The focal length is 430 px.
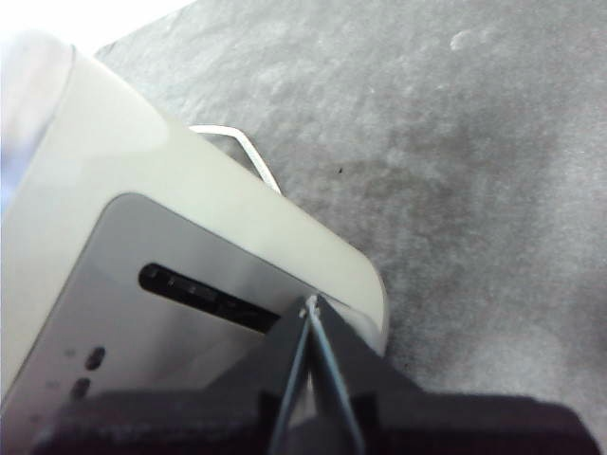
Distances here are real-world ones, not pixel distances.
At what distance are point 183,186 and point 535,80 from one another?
0.602 ft

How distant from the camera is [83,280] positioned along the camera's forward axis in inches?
3.60

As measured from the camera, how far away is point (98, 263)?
93mm

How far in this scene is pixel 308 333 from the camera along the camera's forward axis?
11.0cm

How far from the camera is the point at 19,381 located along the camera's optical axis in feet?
0.28

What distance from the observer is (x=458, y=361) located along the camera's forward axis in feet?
0.58

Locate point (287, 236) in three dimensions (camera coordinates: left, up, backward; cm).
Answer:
(0.8, -0.3, -14.0)

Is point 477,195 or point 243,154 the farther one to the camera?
point 243,154

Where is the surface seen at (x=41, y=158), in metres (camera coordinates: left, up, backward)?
(0.054, 0.014, -0.087)

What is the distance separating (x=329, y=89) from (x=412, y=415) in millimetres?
277

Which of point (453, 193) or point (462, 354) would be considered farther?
point (453, 193)

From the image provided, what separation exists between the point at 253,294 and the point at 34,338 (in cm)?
5.5

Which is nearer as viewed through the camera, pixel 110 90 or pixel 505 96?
pixel 110 90

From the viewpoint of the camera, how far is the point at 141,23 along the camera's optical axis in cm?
64.3

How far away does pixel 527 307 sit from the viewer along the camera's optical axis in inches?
6.72

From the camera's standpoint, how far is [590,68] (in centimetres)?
19.5

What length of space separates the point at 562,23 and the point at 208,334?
223 millimetres

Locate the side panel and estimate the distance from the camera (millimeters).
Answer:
[142,322], 102 millimeters
